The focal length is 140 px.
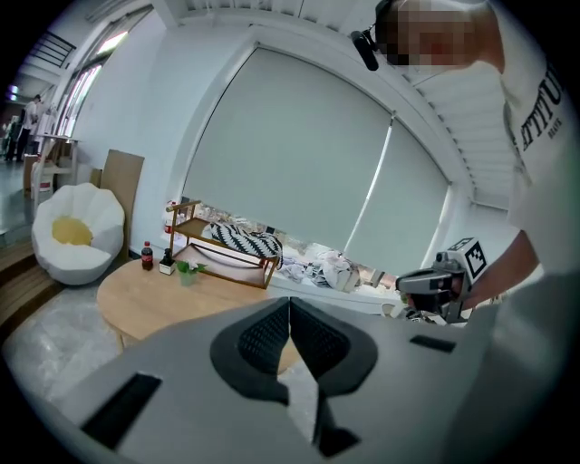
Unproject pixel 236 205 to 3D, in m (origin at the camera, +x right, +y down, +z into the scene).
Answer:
(-0.472, -0.225, 1.158)

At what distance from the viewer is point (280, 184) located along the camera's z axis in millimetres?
1171

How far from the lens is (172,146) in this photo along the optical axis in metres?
0.77

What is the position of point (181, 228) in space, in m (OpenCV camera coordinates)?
(-0.644, -0.010, 0.696)

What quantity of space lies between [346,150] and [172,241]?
1611 millimetres

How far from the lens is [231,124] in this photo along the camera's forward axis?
3.210 ft

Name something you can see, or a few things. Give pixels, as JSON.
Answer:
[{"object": "bottle", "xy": [147, 256]}]

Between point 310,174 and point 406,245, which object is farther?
point 406,245

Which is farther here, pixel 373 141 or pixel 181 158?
pixel 373 141

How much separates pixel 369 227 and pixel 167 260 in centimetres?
176.4

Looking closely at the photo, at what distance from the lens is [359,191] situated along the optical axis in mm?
1290

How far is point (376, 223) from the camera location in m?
1.41

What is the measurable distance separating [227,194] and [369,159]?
1.45 metres

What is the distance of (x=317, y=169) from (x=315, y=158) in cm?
11.0

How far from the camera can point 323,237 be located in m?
1.35

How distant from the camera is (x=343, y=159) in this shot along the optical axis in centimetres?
119.0

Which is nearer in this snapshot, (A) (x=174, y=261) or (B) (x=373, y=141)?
(A) (x=174, y=261)

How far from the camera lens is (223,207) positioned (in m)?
1.15
